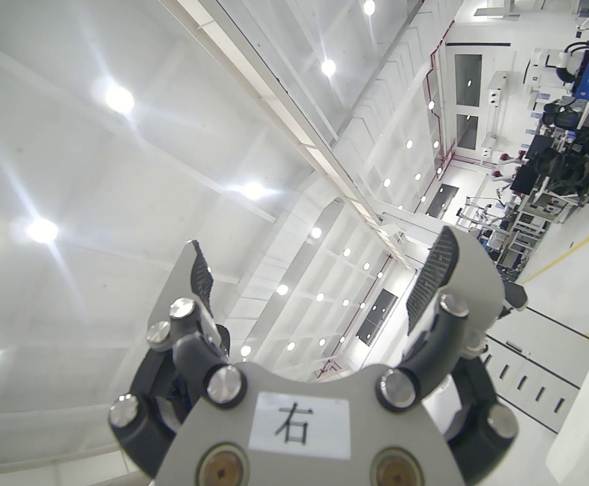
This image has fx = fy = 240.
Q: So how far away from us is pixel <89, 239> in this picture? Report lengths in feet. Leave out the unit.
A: 12.5
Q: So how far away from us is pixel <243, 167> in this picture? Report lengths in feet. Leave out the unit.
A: 15.3
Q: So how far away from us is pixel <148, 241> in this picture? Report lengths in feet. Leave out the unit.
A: 14.2
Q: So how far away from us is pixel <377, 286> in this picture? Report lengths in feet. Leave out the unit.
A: 28.3
